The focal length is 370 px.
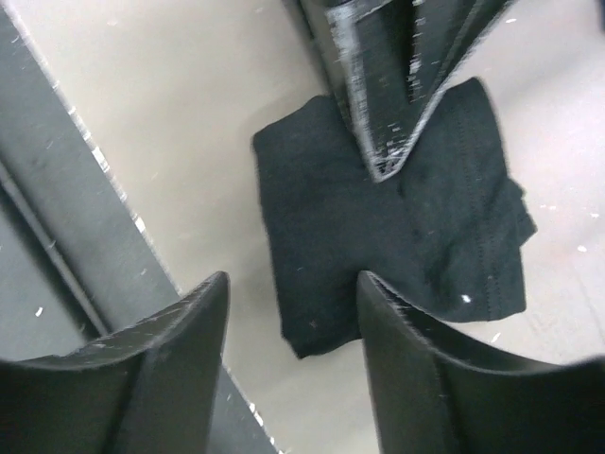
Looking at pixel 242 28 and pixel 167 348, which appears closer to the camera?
pixel 167 348

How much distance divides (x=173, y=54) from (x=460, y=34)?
11.6 cm

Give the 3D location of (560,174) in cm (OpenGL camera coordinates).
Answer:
(14.2, 3.1, -20.3)

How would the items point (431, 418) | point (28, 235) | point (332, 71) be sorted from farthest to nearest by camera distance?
point (28, 235), point (332, 71), point (431, 418)

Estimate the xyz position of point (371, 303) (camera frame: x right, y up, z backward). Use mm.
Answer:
(23, -24, -123)

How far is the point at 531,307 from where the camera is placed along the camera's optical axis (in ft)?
0.652

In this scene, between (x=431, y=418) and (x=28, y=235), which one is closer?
(x=431, y=418)

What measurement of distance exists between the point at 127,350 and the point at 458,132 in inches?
5.88

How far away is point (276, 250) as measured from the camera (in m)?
0.153

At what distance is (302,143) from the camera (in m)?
0.148

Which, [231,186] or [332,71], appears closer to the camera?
[332,71]

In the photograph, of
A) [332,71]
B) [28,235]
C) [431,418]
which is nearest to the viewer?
[431,418]

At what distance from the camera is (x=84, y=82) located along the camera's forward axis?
0.152 metres

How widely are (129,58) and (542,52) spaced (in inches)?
8.30

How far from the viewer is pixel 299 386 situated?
0.563 feet

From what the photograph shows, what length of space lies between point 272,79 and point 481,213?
0.110 meters

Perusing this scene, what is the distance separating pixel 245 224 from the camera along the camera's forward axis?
0.166 m

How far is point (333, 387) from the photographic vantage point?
0.574 feet

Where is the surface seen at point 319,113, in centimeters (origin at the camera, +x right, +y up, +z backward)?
(0.7, 4.7, -15.0)

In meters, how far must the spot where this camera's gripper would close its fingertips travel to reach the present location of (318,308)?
0.018

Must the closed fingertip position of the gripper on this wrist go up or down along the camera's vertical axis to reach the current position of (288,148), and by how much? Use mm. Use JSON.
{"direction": "up", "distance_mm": 53}

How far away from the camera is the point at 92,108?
0.153 metres

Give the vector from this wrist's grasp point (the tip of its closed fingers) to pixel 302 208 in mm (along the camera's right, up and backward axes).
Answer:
(4, 29, -2)

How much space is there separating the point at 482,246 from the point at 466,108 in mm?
60

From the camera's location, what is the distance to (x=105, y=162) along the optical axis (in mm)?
154

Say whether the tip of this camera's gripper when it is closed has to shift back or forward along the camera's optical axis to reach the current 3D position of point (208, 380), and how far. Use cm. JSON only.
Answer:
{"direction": "back", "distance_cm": 3.5}
